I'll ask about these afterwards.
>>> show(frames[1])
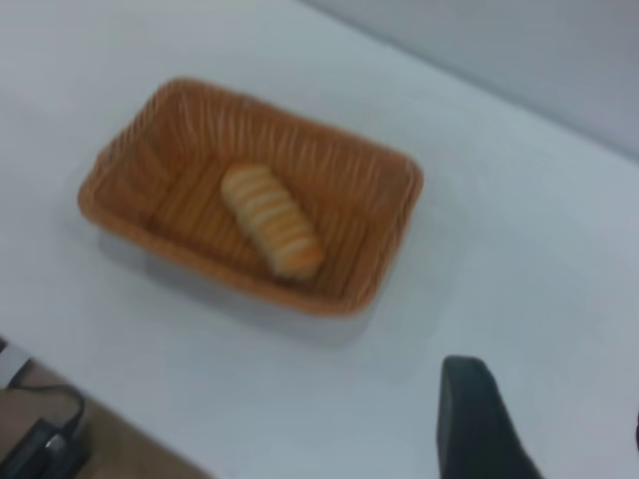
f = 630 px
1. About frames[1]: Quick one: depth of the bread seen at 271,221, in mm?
In camera coordinates, the bread seen at 271,221 has a depth of 615 millimeters.
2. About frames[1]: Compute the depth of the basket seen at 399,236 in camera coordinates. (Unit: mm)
The basket seen at 399,236 is at a depth of 580 millimeters.
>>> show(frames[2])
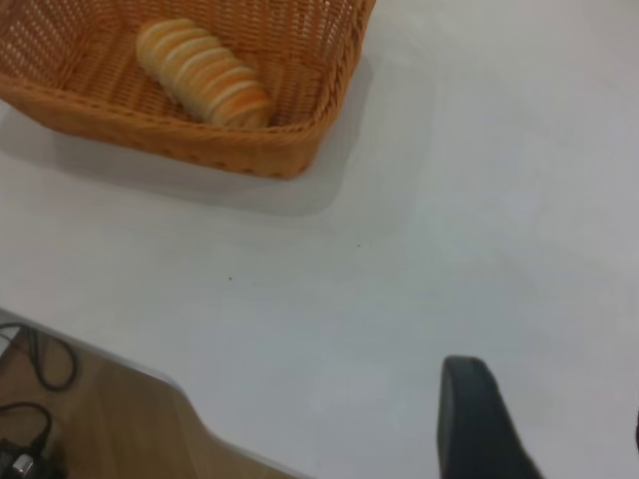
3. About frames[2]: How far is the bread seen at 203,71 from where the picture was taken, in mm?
Measured from the camera, the bread seen at 203,71 is 503 millimeters away.
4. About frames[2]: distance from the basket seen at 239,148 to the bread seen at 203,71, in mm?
Measured point to point, the basket seen at 239,148 and the bread seen at 203,71 are 93 millimeters apart.
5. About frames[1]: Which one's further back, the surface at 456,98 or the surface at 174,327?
Between the surface at 456,98 and the surface at 174,327, the object deeper in the scene is the surface at 456,98.
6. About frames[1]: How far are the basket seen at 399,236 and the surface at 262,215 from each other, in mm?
distance from the basket seen at 399,236 to the surface at 262,215 is roughly 138 millimeters
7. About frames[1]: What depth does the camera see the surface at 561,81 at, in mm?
In camera coordinates, the surface at 561,81 has a depth of 729 millimeters.
